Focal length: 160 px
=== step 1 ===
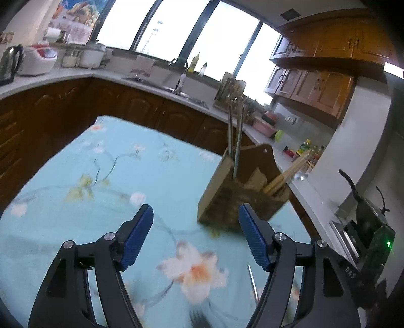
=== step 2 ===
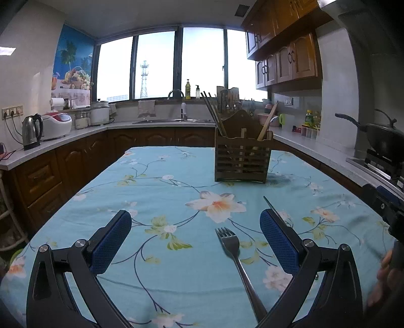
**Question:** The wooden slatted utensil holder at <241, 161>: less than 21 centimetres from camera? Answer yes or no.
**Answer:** No.

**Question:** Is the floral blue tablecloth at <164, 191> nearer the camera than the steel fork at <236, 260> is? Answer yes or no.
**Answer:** No.

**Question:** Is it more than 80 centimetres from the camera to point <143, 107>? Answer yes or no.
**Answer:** Yes.

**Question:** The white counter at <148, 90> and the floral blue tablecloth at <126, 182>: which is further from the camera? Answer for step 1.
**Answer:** Farther: the white counter

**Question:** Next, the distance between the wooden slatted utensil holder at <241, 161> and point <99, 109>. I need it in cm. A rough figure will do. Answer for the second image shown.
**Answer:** About 180 centimetres, straight-line.

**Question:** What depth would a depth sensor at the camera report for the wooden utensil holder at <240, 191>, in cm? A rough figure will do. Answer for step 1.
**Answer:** About 25 centimetres.

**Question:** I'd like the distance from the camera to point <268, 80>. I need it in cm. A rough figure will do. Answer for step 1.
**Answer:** Close to 163 centimetres.

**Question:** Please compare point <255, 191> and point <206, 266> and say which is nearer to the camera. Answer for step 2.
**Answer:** Point <206, 266> is in front.

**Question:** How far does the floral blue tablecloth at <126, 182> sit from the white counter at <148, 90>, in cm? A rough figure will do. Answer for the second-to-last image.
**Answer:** Estimated: 101 centimetres.

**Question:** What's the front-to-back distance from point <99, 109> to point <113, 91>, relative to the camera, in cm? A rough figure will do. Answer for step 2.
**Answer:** by 37 centimetres

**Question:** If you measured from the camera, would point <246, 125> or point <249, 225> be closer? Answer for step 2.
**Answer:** point <249, 225>

